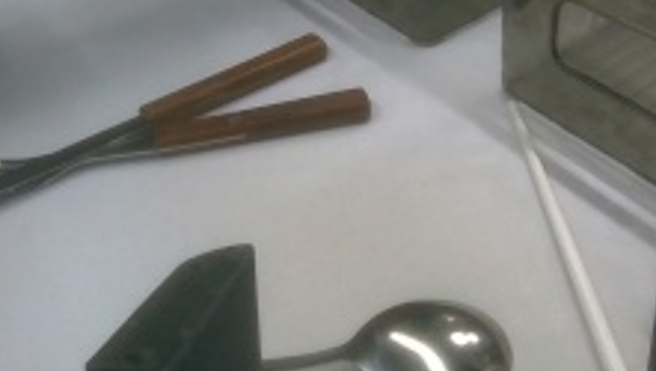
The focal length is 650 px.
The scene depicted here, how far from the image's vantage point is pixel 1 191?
0.30 meters

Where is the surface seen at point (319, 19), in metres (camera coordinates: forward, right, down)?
(0.373, -0.004, -0.092)

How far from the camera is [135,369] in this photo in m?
0.07

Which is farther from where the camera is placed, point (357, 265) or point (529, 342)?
point (357, 265)

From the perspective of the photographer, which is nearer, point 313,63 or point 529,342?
point 529,342

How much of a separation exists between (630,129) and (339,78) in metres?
0.14

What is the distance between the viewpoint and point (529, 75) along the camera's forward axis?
275 mm

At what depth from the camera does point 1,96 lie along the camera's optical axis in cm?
36.5

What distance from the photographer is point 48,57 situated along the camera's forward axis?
38.6cm

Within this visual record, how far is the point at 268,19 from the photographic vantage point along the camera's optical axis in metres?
0.38

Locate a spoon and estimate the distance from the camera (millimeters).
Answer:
[422, 345], 200 millimeters

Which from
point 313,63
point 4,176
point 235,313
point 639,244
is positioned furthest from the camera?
point 313,63

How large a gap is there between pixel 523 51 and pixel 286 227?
124 millimetres

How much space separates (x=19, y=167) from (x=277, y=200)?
0.410 ft

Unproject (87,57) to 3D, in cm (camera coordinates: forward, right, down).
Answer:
(38.0, -13.1, -7.0)

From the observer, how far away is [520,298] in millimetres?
215

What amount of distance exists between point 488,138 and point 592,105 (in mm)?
47

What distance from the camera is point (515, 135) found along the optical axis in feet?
0.91
